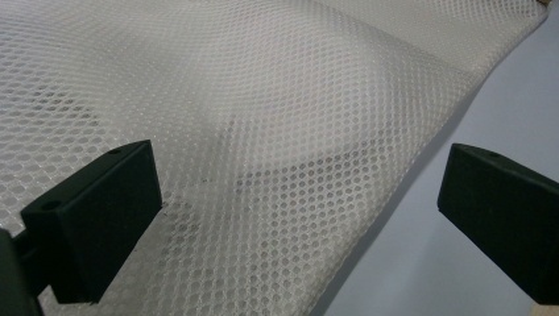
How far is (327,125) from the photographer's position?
0.478 feet

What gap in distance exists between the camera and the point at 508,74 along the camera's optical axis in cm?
19.8

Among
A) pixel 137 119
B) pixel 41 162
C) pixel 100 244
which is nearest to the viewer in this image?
pixel 100 244

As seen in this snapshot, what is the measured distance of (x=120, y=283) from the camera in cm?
10.4

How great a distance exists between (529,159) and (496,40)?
0.333ft

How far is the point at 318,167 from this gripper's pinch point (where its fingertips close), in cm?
2.7

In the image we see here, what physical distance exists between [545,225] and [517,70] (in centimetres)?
19.0

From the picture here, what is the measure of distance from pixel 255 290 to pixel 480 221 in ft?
0.261

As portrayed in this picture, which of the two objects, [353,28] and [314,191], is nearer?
[314,191]

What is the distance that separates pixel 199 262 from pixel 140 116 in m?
0.080

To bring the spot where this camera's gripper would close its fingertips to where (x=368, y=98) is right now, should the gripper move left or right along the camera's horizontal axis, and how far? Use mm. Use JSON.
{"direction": "right", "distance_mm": 37}

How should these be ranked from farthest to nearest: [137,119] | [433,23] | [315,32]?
[433,23] > [315,32] > [137,119]

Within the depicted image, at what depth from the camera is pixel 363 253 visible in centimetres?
13.3

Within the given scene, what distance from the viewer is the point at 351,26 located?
0.185 m

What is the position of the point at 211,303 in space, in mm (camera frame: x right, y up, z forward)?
(-26, -55, 107)

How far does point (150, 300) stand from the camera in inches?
4.23

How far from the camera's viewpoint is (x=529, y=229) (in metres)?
0.066

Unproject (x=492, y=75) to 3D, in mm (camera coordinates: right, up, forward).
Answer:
(148, 57, 197)

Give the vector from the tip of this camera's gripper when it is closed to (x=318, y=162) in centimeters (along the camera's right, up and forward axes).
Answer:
(0.9, 0.0, 2.6)

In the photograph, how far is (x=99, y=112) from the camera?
0.467 ft

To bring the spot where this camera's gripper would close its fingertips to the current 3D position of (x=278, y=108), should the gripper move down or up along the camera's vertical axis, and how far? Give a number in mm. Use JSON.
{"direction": "up", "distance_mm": 29}

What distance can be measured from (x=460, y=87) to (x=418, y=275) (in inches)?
4.26

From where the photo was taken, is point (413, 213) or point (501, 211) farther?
point (413, 213)

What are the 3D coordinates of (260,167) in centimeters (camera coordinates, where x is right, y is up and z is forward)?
(-0.9, -0.5, 13.7)

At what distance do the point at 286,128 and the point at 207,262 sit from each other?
0.074 metres

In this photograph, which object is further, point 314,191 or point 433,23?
point 433,23

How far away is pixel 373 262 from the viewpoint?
131 mm
